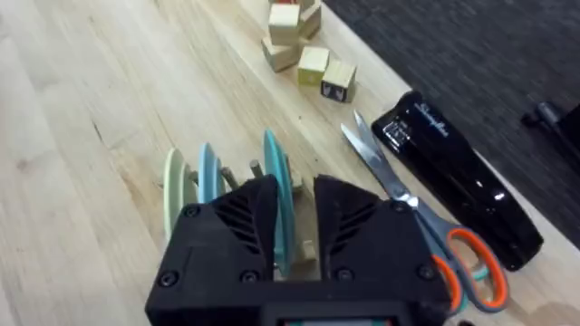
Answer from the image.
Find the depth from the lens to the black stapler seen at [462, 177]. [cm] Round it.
Roughly 28 cm from the viewpoint.
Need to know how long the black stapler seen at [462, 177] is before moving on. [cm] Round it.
17 cm end to end.
